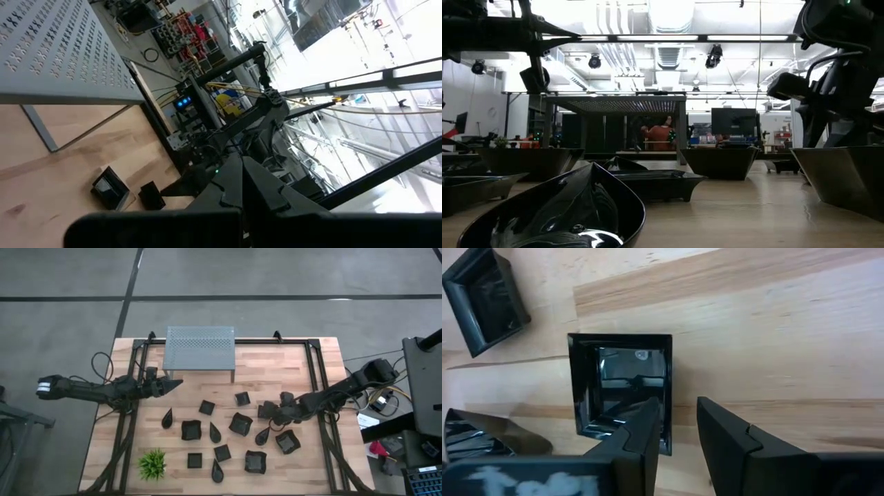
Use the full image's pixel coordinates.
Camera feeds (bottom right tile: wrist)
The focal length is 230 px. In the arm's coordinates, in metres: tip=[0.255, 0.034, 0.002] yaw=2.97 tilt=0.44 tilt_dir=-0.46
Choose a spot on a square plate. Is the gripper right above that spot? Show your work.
Square plate: pixel (620, 386)
Spot straight below the gripper: (692, 398)
Offset right in the picture ≈ -0.041 m
Offset up in the picture ≈ 0.003 m
Picture right, in the arm's axes = (cos(yaw), sin(yaw)) = (cos(2.97), sin(2.97)) = (-0.985, 0.171)
Picture up, in the arm's axes = (-sin(yaw), cos(yaw)) = (-0.171, -0.985)
Move = offset right · picture right + offset up · picture up = -0.041 · (-0.985, 0.171) + 0.003 · (-0.171, -0.985) = (0.040, -0.010) m
Target = tip + move = (0.255, 0.034) + (0.040, -0.010) = (0.295, 0.024) m
Distance to move = √(0.040² + (-0.010)²) = 0.041 m
Lined up (within 0.02 m)? 0.041 ≥ 0.02, so no
